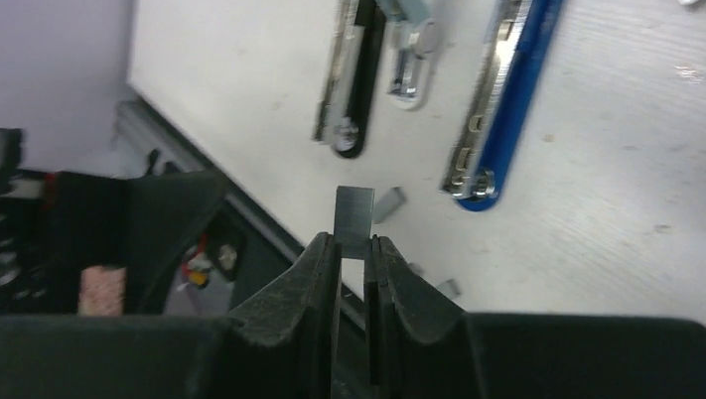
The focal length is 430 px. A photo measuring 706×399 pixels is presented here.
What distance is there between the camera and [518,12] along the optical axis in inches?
9.32

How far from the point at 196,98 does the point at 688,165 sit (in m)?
0.505

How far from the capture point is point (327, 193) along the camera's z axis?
1.310 ft

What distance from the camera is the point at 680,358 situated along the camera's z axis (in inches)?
1.23

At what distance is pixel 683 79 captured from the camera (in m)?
0.212

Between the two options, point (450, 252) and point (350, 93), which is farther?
point (350, 93)

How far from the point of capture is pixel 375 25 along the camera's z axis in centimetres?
32.7

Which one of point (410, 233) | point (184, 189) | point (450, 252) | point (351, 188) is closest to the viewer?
point (351, 188)

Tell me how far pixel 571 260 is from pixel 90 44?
2.292ft

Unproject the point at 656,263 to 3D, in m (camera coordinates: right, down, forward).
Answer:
(0.165, 0.035, 0.230)

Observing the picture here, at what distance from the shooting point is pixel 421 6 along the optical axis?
0.281 m

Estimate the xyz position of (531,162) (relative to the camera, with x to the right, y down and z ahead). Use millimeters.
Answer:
(113, -24, 269)

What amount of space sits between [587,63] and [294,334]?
0.815ft

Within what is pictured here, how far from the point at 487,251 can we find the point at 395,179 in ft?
0.299

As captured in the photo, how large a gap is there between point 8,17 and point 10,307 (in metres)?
0.533

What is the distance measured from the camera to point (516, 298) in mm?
287

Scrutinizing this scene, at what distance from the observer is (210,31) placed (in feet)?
1.647

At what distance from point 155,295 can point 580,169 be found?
25.3cm

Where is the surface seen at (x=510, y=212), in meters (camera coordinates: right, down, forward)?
(0.104, 0.009, 0.283)

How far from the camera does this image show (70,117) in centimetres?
67.0

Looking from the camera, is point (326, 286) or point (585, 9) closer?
point (326, 286)

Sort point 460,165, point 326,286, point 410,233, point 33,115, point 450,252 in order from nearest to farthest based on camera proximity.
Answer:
point 326,286 < point 460,165 < point 450,252 < point 410,233 < point 33,115

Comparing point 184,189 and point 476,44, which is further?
point 476,44
